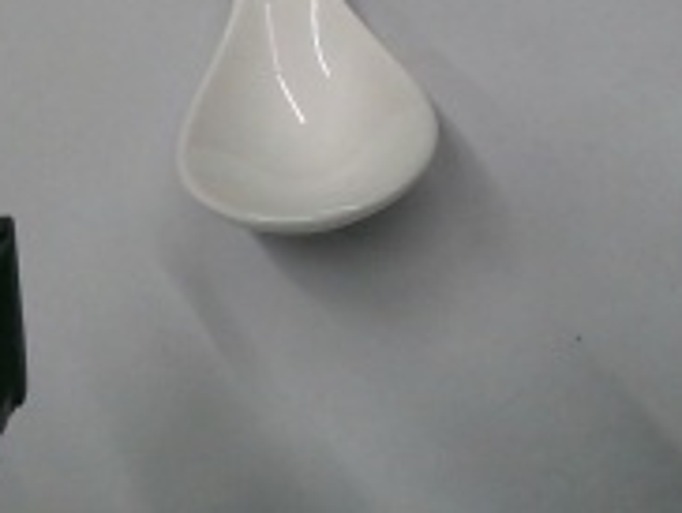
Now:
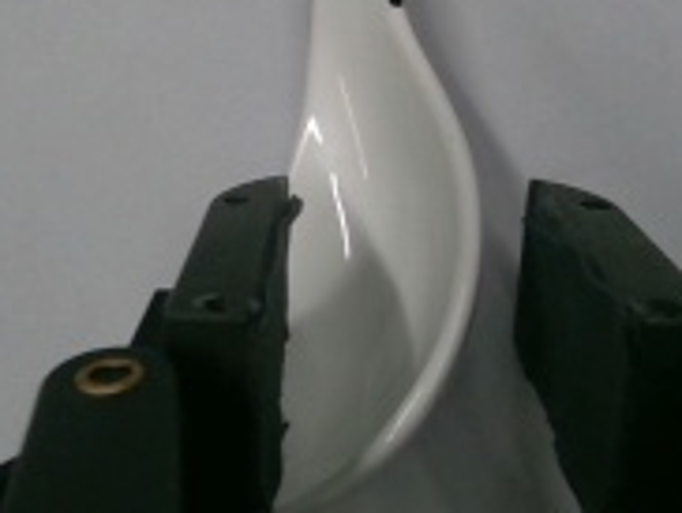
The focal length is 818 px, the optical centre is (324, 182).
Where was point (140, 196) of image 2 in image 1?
[85, 121]
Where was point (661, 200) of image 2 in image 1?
[472, 72]
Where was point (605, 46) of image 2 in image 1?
out of view
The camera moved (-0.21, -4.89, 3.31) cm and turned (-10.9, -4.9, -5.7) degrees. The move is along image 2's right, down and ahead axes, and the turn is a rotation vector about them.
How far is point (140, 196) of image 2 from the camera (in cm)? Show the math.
Same point in image 1: (85, 121)
Lens distortion: small
Corrected for the turn = (85, 121) rotated by (10.9, 4.9, 5.7) degrees = (167, -57)
Parallax in y = -57 - 196 = -253 px
Pixels from centre = -57 - 182 = -239 px
Depth = (focal length · move down - pixels from centre · move ahead) / parallax = (818 · (-4.89) - (-239) · 3.31) / (-253) = (-4000.02 - (-791.09)) / (-253) = -3208.93 / (-253) = 12.7 cm
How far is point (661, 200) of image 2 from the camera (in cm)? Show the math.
Same point in image 1: (472, 72)
Lens distortion: small
Corrected for the turn = (472, 72) rotated by (10.9, 4.9, 5.7) degrees = (573, -76)
Parallax in y = -76 - 200 = -276 px
Pixels from centre = -76 - 182 = -258 px
Depth = (focal length · move down - pixels from centre · move ahead) / parallax = (818 · (-4.89) - (-258) · 3.31) / (-276) = (-4000.02 - (-853.98)) / (-276) = -3146.04 / (-276) = 11.4 cm
